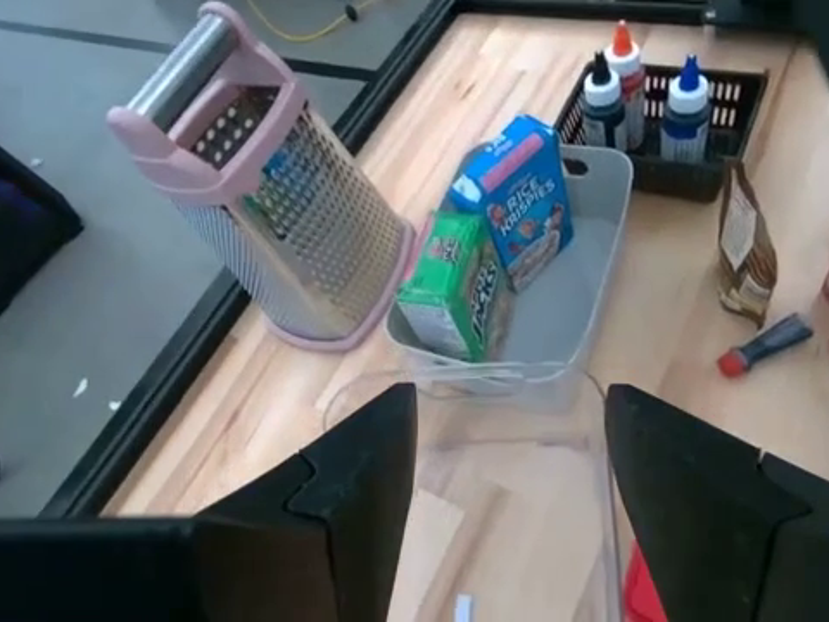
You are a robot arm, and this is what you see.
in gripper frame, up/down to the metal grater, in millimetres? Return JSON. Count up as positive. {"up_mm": 4}
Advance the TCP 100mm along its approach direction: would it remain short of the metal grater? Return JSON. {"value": true}
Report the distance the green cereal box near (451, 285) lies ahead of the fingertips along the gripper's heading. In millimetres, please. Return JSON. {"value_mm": 234}
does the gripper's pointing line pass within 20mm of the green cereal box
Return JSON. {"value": false}
